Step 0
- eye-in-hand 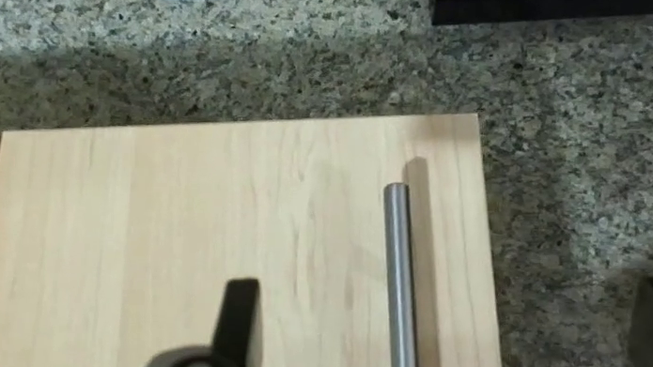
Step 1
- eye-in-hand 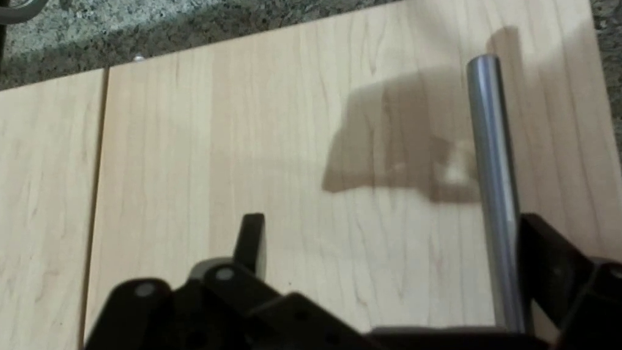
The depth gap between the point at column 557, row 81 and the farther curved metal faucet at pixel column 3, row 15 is 44.1 cm.
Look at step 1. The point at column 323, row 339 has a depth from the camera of 8.4 cm.
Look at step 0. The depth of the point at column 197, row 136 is 35.9 cm.
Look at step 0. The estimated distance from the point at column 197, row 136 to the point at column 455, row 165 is 13.3 cm.
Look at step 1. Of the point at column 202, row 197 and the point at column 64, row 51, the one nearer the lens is the point at column 202, row 197.
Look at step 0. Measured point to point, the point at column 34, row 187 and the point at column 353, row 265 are 16.8 cm apart.
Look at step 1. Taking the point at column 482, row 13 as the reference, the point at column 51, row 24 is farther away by 54.7 cm.
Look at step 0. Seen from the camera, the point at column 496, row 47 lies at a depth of 71.8 cm.
